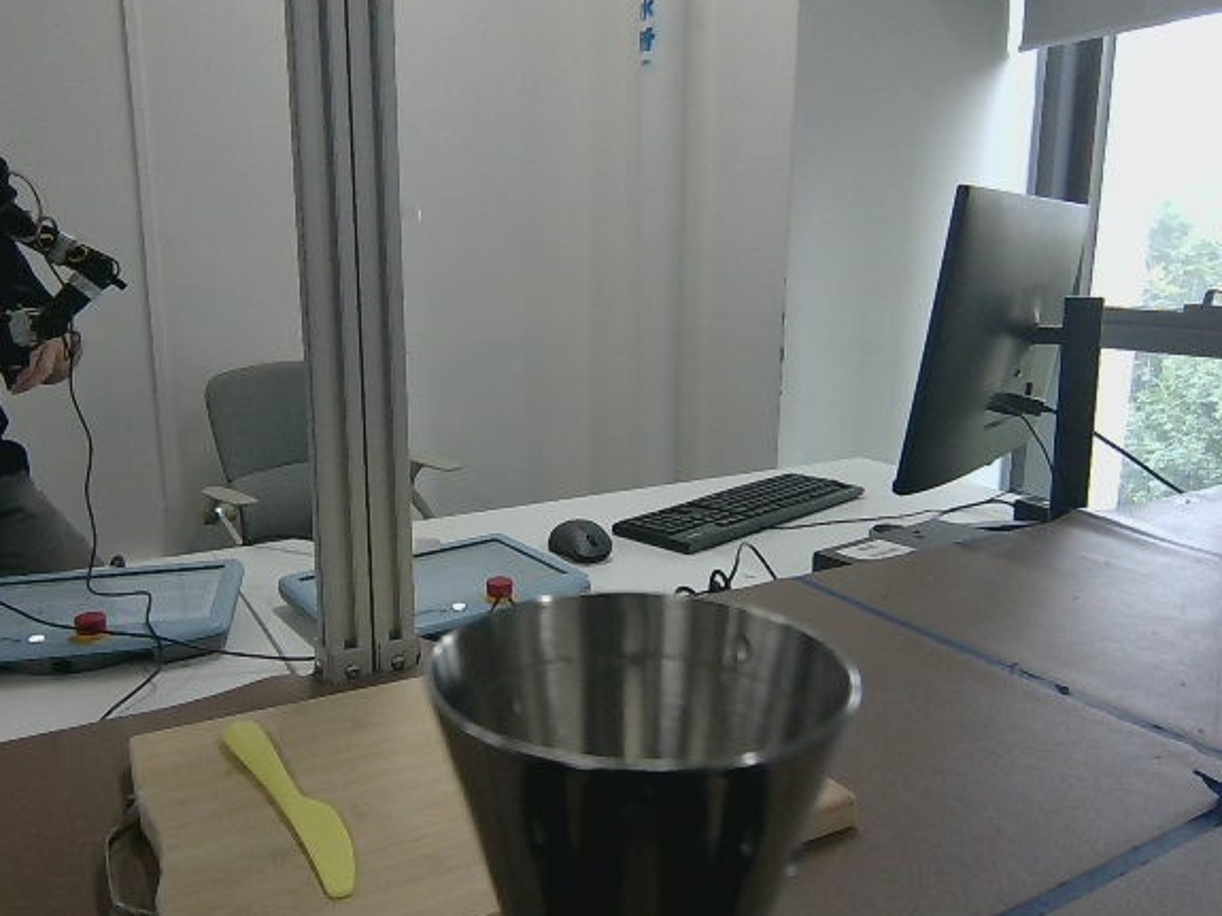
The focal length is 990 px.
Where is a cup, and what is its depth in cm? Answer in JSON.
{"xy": [638, 740], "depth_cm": 16.9}
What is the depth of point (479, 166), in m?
2.72
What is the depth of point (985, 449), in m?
1.18
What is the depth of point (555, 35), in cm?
275.5
